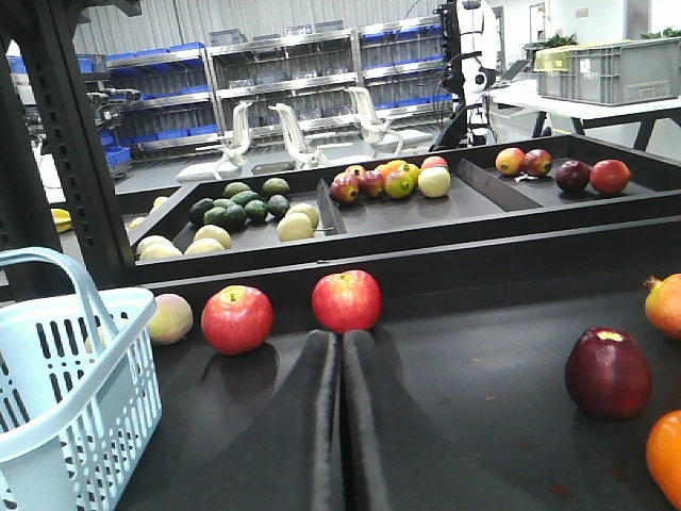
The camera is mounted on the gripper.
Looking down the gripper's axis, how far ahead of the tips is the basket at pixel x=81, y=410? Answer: 233 mm
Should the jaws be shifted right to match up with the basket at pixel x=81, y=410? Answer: no
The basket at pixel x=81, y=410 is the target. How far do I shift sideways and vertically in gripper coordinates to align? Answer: 194 mm to the left; 196 mm down
